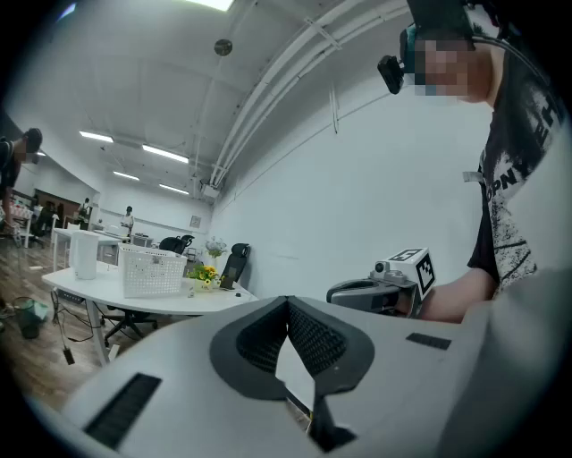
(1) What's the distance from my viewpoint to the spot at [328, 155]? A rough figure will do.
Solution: 902 millimetres
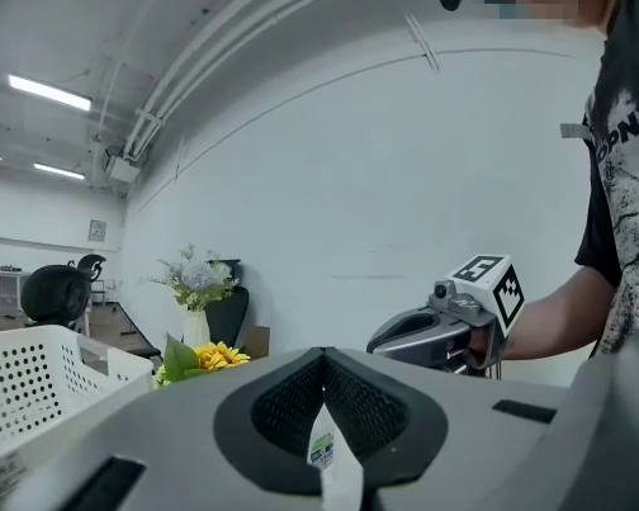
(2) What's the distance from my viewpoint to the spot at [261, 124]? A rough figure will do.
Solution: 1135 millimetres
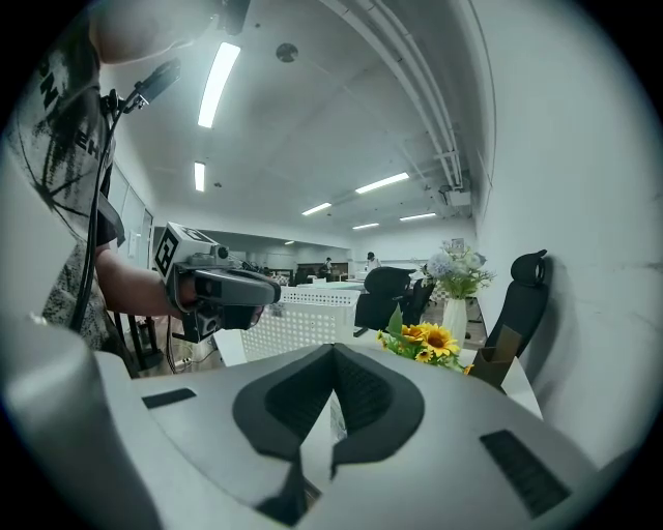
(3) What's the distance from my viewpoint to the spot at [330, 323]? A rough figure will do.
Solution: 336 millimetres
